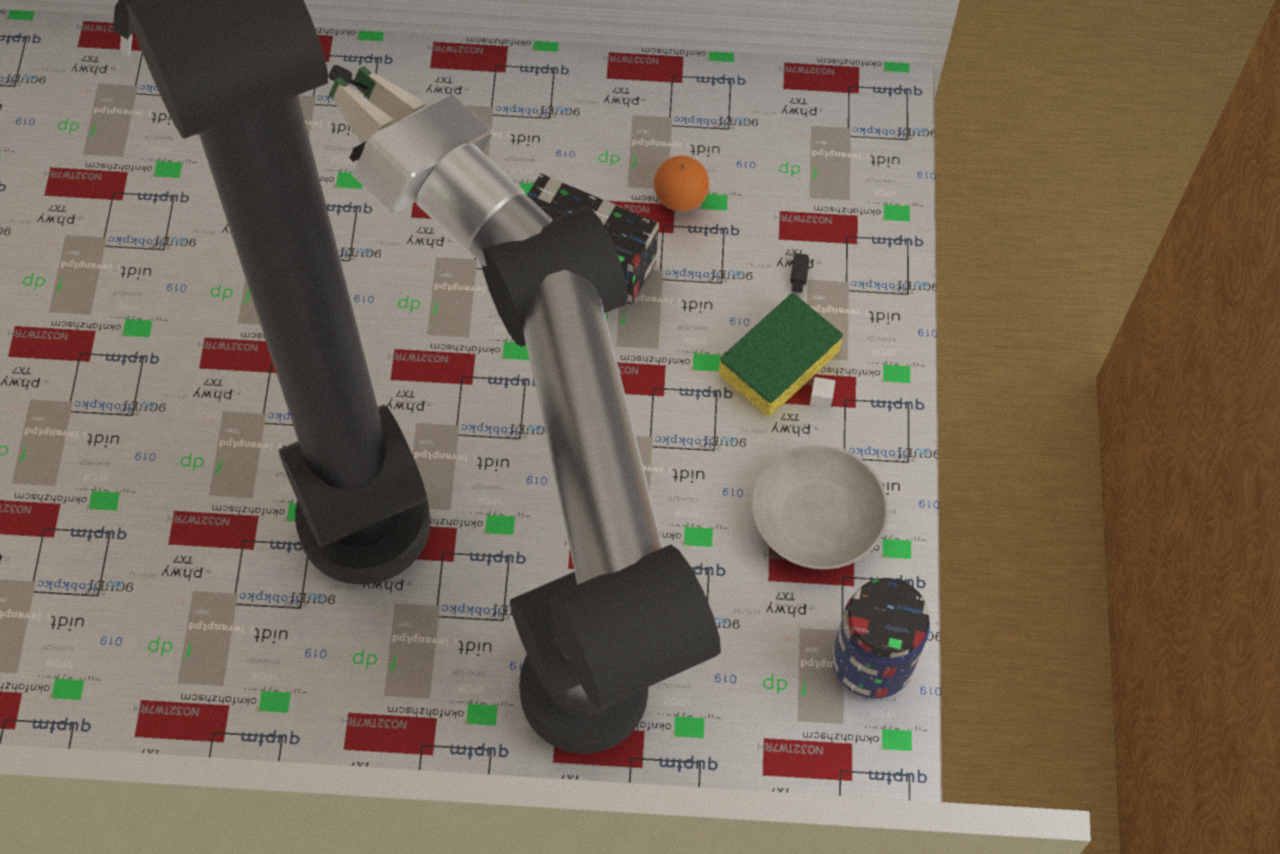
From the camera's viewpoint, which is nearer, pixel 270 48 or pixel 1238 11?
pixel 270 48

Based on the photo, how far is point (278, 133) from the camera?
147.5 centimetres

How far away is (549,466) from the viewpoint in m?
2.071

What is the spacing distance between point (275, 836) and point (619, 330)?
83.4 cm

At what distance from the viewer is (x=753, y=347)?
2097mm

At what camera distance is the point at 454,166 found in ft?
5.874

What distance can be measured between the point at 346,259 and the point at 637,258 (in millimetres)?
323

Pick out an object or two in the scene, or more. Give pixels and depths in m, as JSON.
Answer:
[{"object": "jar", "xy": [880, 638], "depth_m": 1.861}, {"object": "key", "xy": [345, 77], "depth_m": 1.846}]

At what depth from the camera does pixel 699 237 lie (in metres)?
2.198

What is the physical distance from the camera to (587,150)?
2.245m

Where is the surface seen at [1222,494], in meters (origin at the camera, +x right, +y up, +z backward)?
(0.659, -0.076, -2.294)

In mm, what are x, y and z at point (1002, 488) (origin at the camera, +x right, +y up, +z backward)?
(519, -88, -2902)

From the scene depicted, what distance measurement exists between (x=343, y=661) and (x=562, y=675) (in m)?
0.309

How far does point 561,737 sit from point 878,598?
1.066ft

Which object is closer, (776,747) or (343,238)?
(776,747)

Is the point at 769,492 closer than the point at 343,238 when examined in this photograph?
Yes

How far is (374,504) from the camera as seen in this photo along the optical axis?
1.898 meters

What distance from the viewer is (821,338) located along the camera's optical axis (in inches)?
82.80
